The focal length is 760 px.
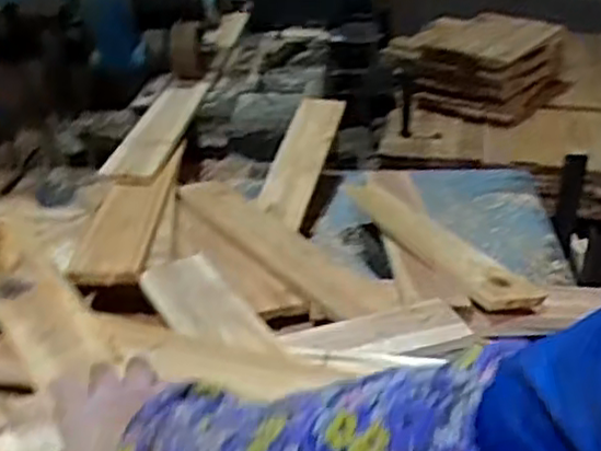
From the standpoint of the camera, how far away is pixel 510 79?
88.52 inches

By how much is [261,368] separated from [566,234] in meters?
0.659

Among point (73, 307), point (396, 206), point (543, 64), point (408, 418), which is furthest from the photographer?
point (543, 64)

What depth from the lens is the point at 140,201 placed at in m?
1.028

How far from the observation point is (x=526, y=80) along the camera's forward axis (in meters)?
2.279

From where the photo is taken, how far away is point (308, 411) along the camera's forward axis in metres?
0.423

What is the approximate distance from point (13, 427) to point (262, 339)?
0.245 meters

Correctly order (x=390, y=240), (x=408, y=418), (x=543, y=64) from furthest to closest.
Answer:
(x=543, y=64), (x=390, y=240), (x=408, y=418)

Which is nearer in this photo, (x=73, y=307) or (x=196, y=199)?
(x=73, y=307)

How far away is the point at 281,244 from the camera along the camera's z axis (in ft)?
3.362

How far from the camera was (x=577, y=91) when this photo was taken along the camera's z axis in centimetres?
236.4

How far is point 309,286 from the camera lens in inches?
36.59

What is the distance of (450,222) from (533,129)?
4.519ft

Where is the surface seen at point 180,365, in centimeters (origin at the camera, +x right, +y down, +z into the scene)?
(-11.0, 12.7, 69.4)

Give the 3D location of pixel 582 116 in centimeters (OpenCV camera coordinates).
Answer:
(90.5, -34.9, 241.4)

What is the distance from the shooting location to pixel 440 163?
217.7 centimetres

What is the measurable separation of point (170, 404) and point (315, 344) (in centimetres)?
28.3

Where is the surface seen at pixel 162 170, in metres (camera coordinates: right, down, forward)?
(-0.198, -0.079, 1.092)

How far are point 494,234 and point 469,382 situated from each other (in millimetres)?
809

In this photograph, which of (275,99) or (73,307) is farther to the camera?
(275,99)

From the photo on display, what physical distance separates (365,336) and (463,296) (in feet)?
0.540

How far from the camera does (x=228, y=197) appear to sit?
1.160 m

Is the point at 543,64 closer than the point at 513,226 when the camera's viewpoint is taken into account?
No
